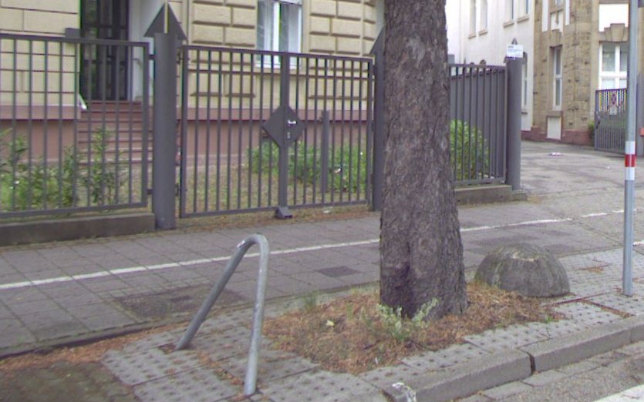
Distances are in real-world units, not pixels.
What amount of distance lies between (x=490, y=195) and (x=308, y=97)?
3.30m

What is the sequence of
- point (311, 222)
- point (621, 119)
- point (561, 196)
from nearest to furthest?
1. point (311, 222)
2. point (561, 196)
3. point (621, 119)

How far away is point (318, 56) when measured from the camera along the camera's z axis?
950cm

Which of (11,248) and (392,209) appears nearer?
(392,209)

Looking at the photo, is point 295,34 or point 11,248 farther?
point 295,34

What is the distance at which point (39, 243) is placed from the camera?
25.5 feet

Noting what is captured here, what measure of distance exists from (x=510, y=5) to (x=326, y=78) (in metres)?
24.7

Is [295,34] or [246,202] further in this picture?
[295,34]

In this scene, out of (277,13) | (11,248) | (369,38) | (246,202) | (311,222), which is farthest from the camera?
(369,38)

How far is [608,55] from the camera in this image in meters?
24.4

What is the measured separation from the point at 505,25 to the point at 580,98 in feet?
29.0

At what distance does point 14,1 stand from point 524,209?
8.88 metres

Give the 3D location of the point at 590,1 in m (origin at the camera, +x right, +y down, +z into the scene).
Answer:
(8.76, -6.24, 23.69)

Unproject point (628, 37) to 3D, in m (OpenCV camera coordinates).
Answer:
(9.90, -5.03, 23.33)

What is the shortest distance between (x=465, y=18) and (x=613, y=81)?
15.9 m

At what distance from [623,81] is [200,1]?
15223 millimetres

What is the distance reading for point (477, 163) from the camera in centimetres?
1117

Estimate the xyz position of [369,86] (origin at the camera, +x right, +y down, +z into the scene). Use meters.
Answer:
(1.04, -2.43, 16.81)

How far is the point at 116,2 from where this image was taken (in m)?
15.9

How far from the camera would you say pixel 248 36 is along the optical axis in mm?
15180

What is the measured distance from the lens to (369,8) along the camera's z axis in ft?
54.9

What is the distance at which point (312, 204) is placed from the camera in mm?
9678

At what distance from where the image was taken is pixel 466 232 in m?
8.64
